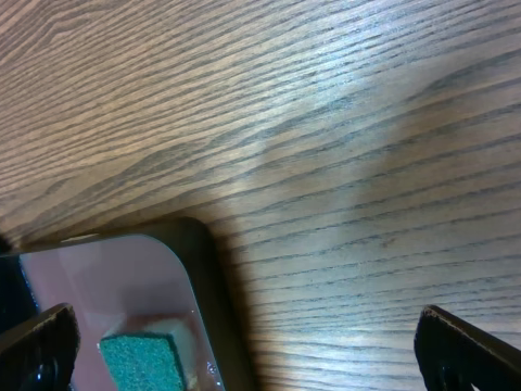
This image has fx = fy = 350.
Prompt: What advance is still needed to bring the fingertips level with the green sponge?
Response: 8 centimeters

Prompt: Find the gripper displacement, left-right and up-down in the camera view, that aligns it with the green sponge.
Response: Left 6 centimeters / down 10 centimeters

